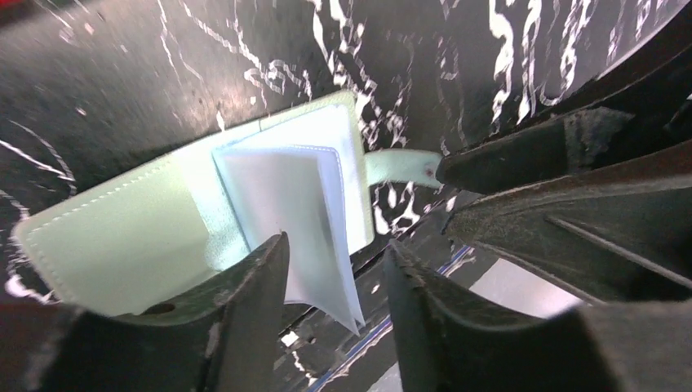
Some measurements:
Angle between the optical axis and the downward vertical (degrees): 42
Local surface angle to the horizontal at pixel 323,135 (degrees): 3
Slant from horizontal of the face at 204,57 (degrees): 0
